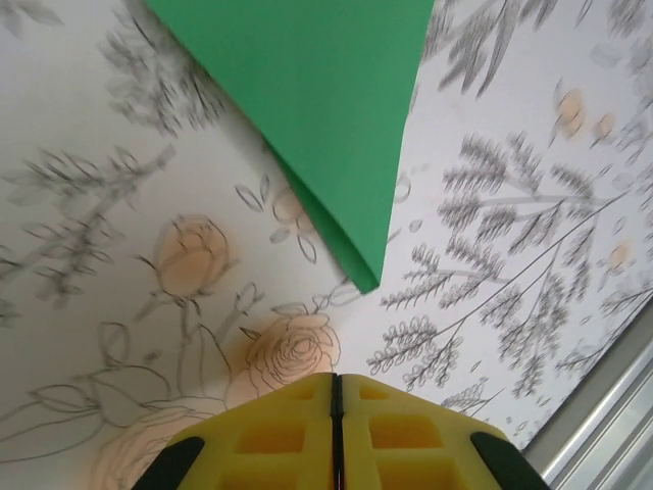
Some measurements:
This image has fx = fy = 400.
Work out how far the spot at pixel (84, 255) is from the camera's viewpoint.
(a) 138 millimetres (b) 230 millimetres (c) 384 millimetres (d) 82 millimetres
d
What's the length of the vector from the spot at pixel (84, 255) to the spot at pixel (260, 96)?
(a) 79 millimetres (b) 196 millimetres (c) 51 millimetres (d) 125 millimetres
c
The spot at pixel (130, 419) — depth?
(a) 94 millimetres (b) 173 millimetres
a
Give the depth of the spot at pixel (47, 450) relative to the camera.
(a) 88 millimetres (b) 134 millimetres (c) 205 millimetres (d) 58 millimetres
a
